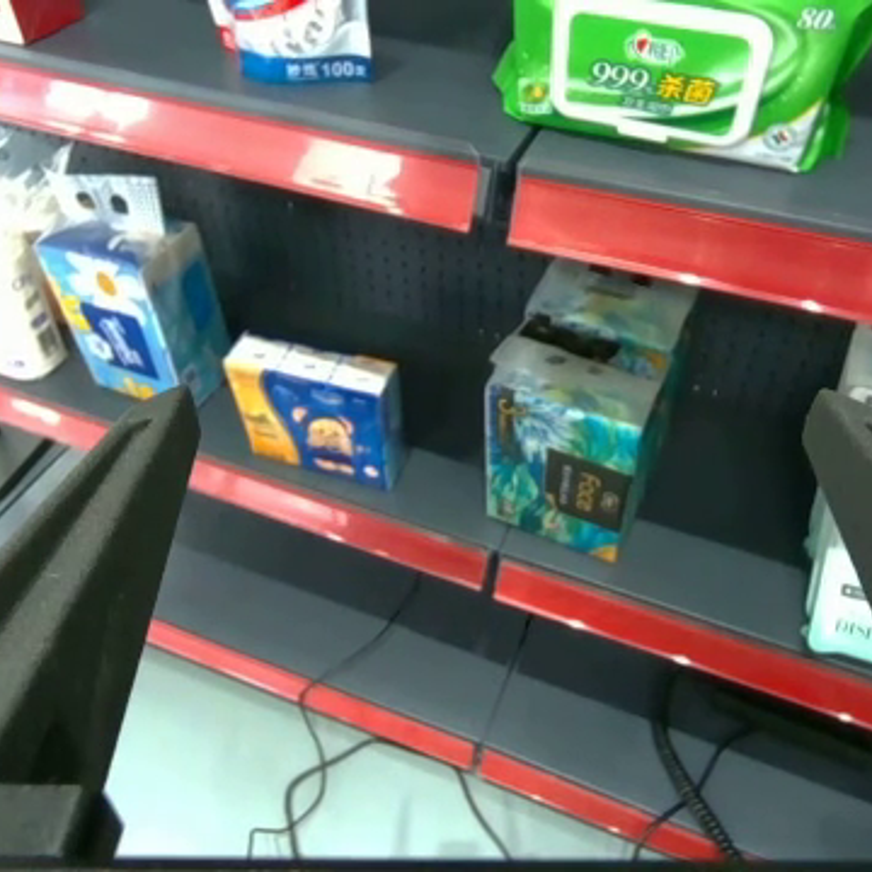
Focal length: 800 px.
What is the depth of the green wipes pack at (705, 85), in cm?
44.8
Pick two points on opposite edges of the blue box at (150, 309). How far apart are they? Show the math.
True size ≈ 15.0 cm
Endpoints: (73, 332), (215, 290)
Size in the image = sqrt((215 - 73)^2 + (332 - 290)^2) = 148 px
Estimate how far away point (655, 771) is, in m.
0.943
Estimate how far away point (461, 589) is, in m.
1.083
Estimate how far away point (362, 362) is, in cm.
71.6
